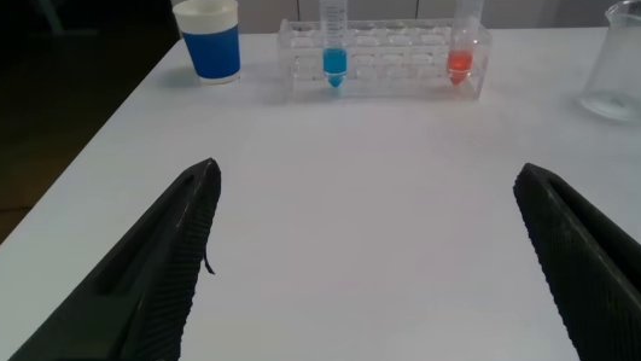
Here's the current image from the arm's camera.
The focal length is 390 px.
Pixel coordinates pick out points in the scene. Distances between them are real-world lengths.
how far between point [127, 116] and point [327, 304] ~346 millimeters
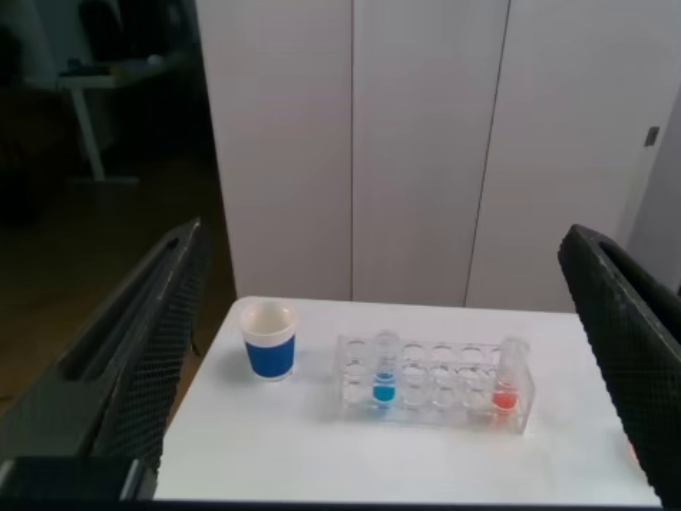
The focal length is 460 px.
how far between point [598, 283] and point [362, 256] ~1442 millimeters
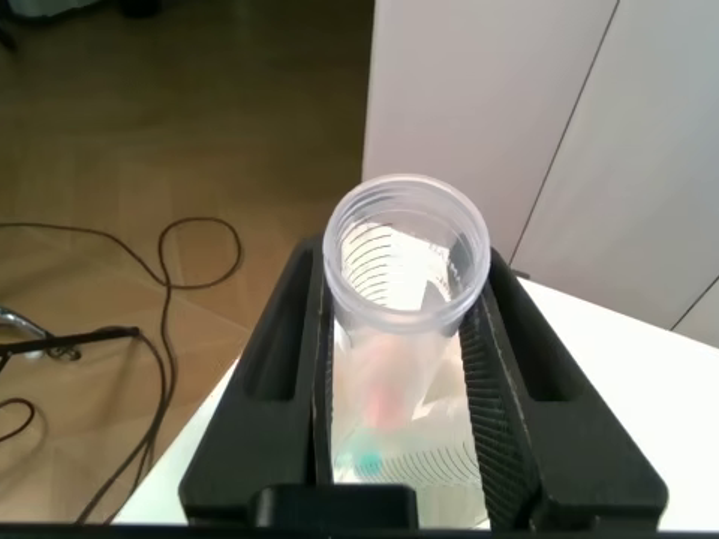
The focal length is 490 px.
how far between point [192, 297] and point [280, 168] ~601 millimeters
